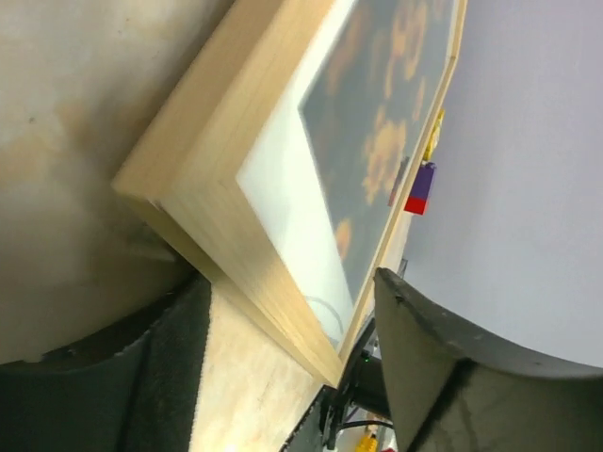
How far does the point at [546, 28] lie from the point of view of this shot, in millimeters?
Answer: 591 mm
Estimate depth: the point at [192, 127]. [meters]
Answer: 0.10 m
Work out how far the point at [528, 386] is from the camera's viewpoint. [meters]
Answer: 0.05 m
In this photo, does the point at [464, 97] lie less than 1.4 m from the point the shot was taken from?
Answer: yes
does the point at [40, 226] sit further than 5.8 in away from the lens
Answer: no
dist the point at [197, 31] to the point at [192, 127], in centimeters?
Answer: 3 cm
